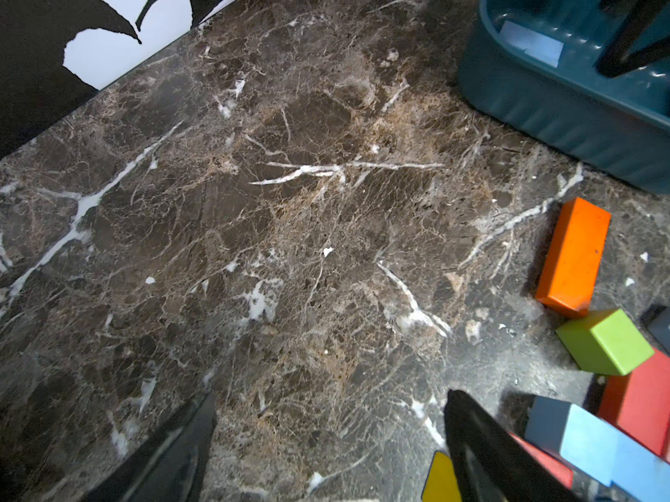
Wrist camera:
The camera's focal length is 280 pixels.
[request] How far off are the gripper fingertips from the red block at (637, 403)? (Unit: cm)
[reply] 22.7
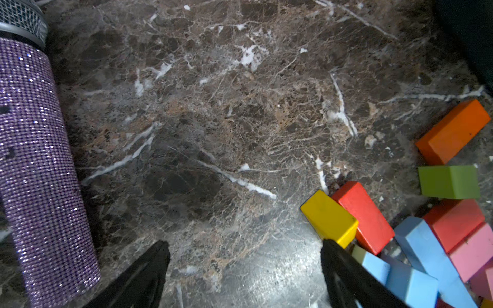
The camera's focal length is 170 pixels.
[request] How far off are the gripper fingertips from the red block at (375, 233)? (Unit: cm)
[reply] 14.7
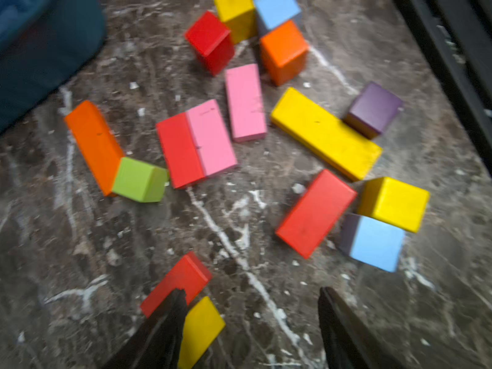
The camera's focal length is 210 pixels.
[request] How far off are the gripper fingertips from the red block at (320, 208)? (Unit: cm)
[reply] 8.4
